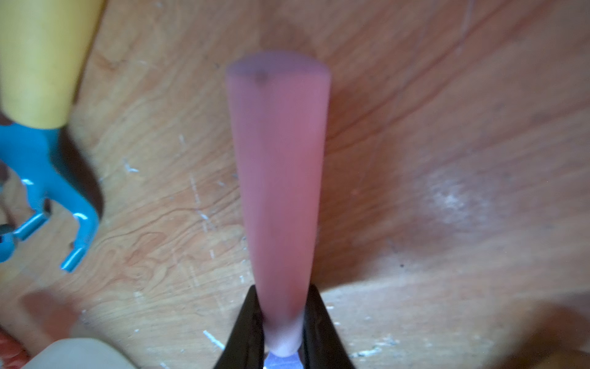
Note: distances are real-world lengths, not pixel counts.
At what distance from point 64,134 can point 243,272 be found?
11.3cm

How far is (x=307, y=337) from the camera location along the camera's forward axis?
0.244 feet

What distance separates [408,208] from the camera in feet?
0.23

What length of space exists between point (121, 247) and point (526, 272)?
0.650ft

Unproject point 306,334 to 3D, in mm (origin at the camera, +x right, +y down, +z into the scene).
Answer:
(6, 53, 76)

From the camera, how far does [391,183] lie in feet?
0.22

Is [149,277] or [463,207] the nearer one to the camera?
[463,207]

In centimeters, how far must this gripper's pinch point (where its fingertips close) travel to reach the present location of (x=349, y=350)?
4.7

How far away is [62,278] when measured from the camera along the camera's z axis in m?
0.19

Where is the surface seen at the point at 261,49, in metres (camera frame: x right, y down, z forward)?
(-0.008, -0.037, 0.063)

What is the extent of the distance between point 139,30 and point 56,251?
0.19 m

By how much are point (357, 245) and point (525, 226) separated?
0.162 feet

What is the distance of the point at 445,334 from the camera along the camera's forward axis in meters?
0.09

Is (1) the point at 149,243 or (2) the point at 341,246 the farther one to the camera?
(1) the point at 149,243

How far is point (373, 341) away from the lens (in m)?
0.10

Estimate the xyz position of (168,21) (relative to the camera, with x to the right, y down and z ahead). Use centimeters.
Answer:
(-4.0, -4.9, 6.8)

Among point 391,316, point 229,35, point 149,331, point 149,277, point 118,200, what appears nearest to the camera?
point 229,35

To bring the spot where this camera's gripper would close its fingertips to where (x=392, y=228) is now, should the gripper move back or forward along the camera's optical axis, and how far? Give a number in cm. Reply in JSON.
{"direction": "back", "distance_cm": 2.1}

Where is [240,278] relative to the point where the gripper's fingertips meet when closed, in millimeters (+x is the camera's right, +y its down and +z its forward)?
(-27, -2, 16)

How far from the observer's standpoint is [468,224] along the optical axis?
0.217 ft

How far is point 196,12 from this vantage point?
0.211 feet

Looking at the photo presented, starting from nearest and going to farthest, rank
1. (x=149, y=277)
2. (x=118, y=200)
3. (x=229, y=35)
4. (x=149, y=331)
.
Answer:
(x=229, y=35)
(x=118, y=200)
(x=149, y=277)
(x=149, y=331)

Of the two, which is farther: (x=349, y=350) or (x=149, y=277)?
(x=149, y=277)

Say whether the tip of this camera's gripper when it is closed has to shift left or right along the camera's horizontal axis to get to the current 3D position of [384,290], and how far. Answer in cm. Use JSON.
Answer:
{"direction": "right", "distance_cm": 3.9}

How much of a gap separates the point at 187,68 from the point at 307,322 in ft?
0.31

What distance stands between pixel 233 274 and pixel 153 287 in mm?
75

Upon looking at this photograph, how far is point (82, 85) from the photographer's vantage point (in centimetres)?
8.9
